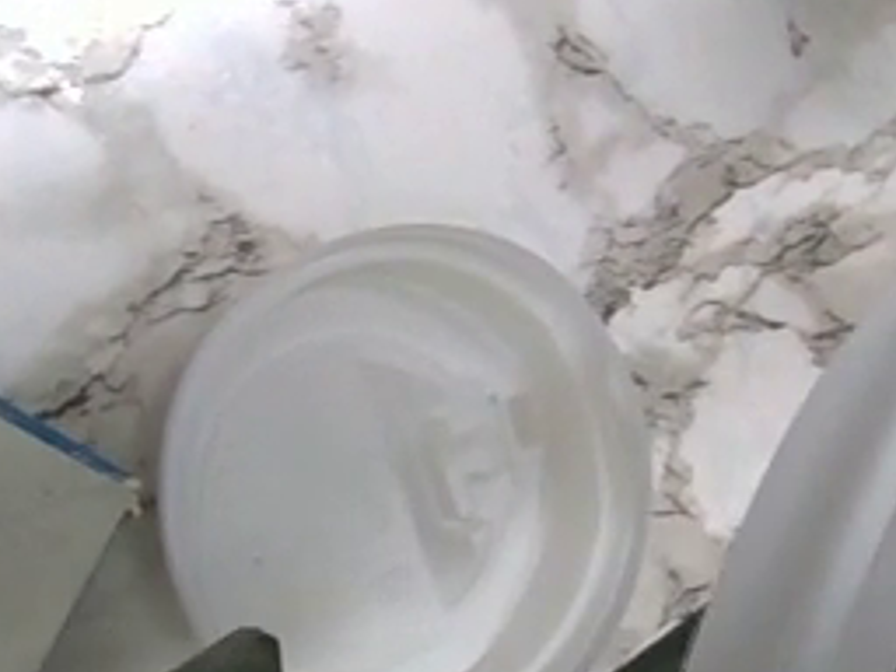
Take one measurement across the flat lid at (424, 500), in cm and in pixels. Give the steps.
Real span ≈ 9.0 cm
Opposite edges: (236, 306), (589, 671)
Apparent span = √((589 − 236)² + (671 − 306)²) = 508 px
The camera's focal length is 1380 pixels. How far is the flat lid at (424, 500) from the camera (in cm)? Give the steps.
Distance from the camera = focal length × real span / apparent span = 1380 × 9.0 / 508 = 24.4 cm
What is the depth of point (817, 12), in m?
0.338
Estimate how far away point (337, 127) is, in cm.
25.5
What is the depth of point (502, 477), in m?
0.260
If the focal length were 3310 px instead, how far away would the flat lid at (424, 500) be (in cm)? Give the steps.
Distance from the camera = focal length × real span / apparent span = 3310 × 9.0 / 508 = 58.6 cm
